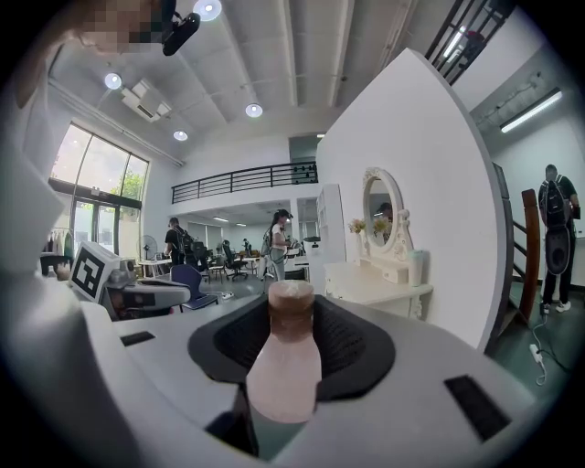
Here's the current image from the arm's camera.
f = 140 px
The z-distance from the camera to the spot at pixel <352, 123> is 4ft.
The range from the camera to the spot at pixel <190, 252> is 10ft.
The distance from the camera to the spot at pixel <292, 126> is 15ft.
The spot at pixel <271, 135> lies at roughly 15ft from the camera.
